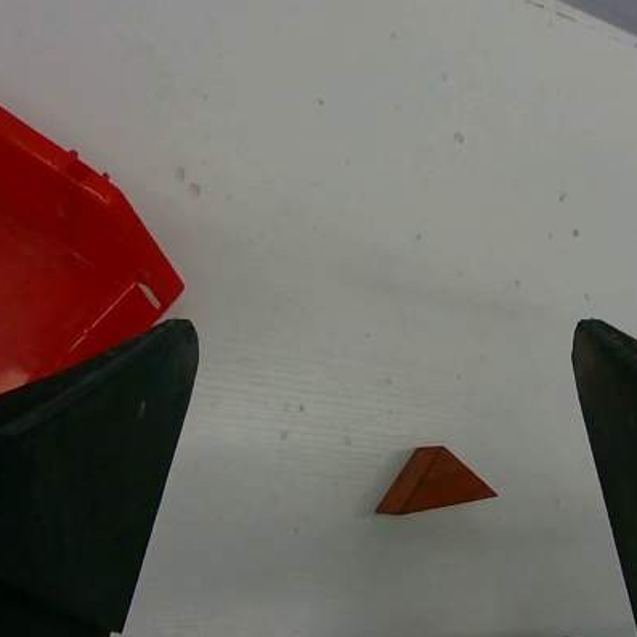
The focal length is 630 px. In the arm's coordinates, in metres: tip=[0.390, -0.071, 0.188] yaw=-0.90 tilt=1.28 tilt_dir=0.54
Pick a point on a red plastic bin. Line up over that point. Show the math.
Red plastic bin: at (26, 267)
Where the gripper would land: (227, 449)
Offset right in the image: about -0.102 m
Offset up in the image: about 0.074 m
Image right, in the arm's axes = (cos(yaw), sin(yaw)) = (cos(-0.90), sin(-0.90)) = (0.622, -0.783)
Image up, in the arm's axes = (-sin(yaw), cos(yaw)) = (0.783, 0.622)
Move = offset right * image right + offset up * image up = -0.102 * (0.622, -0.783) + 0.074 * (0.783, 0.622) = (-0.006, 0.126) m
Goal = tip + move = (0.390, -0.071) + (-0.006, 0.126) = (0.384, 0.055) m
Distance to move = sqrt((-0.006)^2 + 0.126^2) = 0.126 m
Lined up before moving (within 0.02 m)? 0.126 >= 0.02, so no
